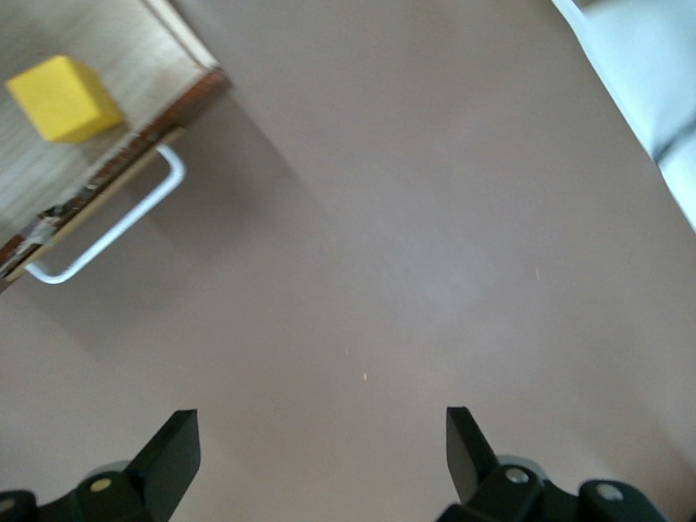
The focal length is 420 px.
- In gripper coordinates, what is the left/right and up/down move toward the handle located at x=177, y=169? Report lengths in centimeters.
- The in-plane displacement from the gripper axis to the handle located at x=177, y=169 amounts to 14.2 cm left and 11.8 cm up.
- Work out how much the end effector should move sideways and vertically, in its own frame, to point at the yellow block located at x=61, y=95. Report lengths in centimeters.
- Move the gripper 21.6 cm left and 17.2 cm up.
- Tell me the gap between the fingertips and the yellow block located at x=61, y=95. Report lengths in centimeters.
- 33.5 cm, roughly.
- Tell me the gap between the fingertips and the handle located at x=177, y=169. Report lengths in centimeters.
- 29.4 cm, roughly.
